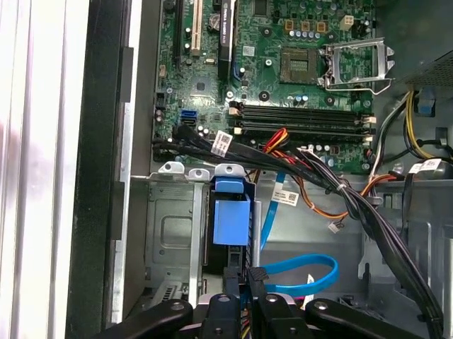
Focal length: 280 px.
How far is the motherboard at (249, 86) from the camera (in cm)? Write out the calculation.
Actual span ≈ 22.5 cm
Edge pixels: (156, 86), (362, 86)
Apparent span = 362 − 156 = 206 px
Depth = focal length × actual span ÷ apparent span = 280 × 22.5 ÷ 206 = 30.6 cm
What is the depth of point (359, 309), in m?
0.302
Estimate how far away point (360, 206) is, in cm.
24.5
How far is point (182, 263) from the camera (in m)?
0.314
